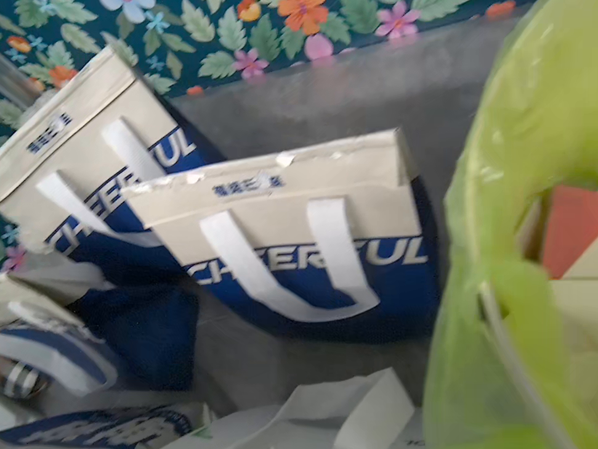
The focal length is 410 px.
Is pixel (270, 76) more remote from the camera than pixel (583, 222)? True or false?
true
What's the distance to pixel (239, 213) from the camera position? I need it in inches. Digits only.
11.1
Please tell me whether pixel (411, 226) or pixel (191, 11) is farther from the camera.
pixel (191, 11)
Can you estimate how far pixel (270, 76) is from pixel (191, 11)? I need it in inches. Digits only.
6.0
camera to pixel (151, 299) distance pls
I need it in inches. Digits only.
18.3
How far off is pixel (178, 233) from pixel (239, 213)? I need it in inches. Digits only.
2.2
